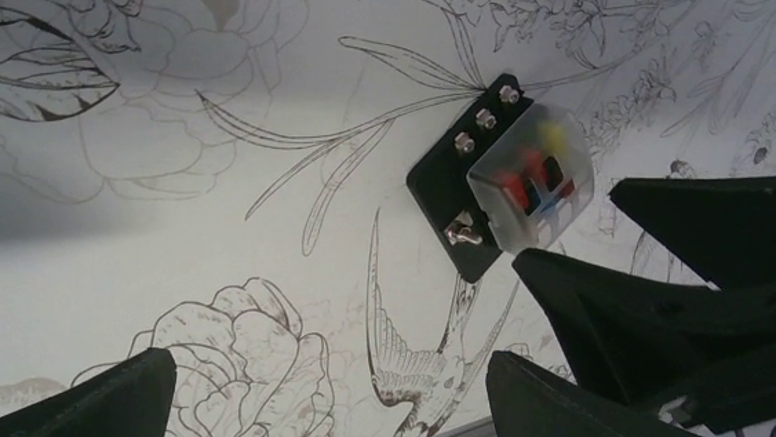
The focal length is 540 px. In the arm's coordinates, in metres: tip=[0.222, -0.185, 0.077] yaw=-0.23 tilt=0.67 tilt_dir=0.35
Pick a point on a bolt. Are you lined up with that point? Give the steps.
Bolt: at (465, 142)
Going straight down, the gripper lands at: (209, 261)
Error right in the image ≈ 0.119 m
Error up in the image ≈ 0.029 m
Image right, in the arm's axes = (cos(yaw), sin(yaw)) = (cos(-0.23), sin(-0.23)) = (0.974, -0.228)
Image up, in the arm's axes = (-sin(yaw), cos(yaw)) = (0.228, 0.974)
Move = error right × image right + error up × image up = 0.119 × (0.974, -0.228) + 0.029 × (0.228, 0.974) = (0.123, 0.001) m
Target = tip + move = (0.222, -0.185) + (0.123, 0.001) = (0.345, -0.184) m
Length of the move = √(0.123² + 0.001²) = 0.123 m
Lined up (within 0.02 m)? 0.123 ≥ 0.02, so no
